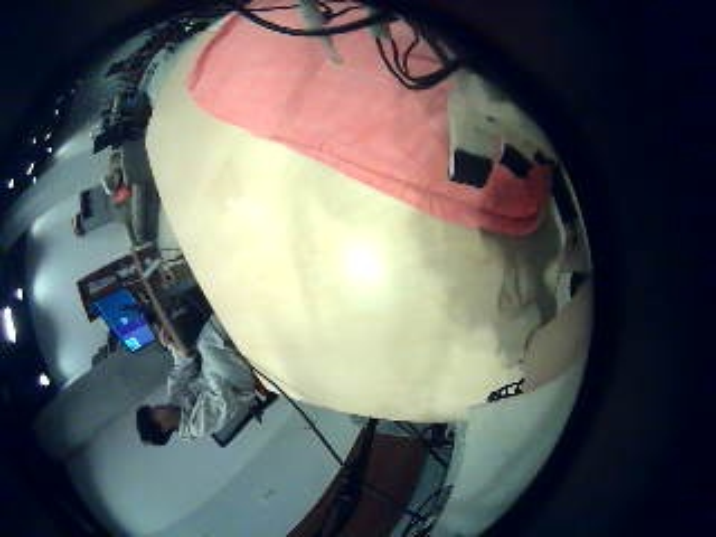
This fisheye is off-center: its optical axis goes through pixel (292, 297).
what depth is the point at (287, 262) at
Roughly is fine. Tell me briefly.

That's 159 mm.

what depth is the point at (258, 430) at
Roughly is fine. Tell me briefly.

That's 1630 mm.

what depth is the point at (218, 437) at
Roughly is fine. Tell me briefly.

That's 1077 mm.

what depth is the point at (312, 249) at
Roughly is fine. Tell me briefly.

That's 136 mm.

